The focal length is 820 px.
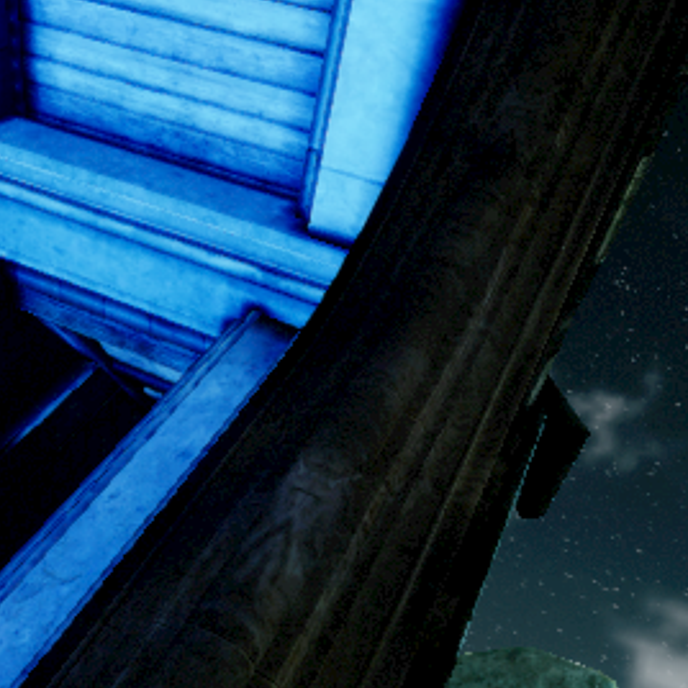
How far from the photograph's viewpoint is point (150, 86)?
18.8ft

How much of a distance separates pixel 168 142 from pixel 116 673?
16.2 feet

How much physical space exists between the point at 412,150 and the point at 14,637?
2.44 m

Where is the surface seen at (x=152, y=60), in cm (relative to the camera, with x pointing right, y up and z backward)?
(-131, 185, -562)

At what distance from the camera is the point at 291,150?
5617mm

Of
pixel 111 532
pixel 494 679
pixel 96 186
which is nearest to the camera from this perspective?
pixel 111 532

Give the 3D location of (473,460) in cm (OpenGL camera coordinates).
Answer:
(34, -34, -239)

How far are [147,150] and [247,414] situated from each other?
161 inches

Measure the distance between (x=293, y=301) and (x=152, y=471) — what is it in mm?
1615

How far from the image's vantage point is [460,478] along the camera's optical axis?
7.59 feet

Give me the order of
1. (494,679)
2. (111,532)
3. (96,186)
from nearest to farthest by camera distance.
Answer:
(111,532), (96,186), (494,679)

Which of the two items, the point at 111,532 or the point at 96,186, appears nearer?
the point at 111,532

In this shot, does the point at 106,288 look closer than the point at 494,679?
Yes

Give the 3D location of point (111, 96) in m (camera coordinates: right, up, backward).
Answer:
(-1.66, 1.71, -5.85)

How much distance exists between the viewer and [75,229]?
5.54m

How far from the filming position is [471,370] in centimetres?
255

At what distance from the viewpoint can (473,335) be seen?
2.64 metres

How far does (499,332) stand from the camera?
2744 mm

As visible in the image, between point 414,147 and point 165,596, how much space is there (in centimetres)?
200

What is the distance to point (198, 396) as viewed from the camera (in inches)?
180

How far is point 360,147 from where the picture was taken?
4901 millimetres

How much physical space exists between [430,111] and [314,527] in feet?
6.13
